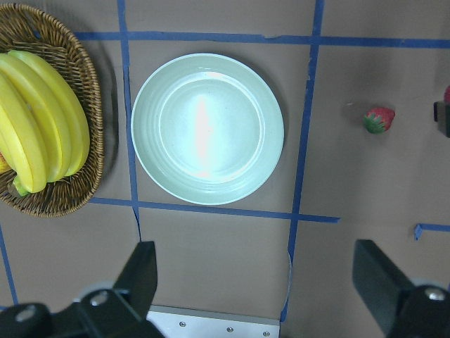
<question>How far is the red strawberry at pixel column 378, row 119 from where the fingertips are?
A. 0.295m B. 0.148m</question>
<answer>A.</answer>
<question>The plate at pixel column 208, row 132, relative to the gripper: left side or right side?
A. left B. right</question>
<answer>A.</answer>
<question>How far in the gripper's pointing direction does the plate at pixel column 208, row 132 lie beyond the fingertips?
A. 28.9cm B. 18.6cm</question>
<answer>A.</answer>
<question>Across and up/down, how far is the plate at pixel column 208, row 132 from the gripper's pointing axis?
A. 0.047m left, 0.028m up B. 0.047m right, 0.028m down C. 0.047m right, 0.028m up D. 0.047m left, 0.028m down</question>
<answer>A.</answer>
